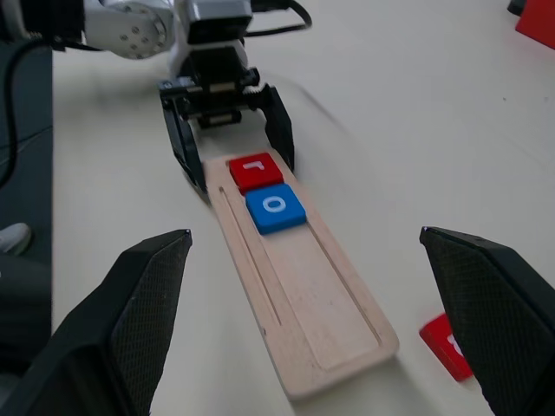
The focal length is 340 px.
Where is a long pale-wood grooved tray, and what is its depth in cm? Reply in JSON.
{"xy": [326, 331], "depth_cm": 17.6}
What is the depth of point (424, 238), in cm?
10.3
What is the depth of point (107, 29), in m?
0.28
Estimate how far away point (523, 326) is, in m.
0.06
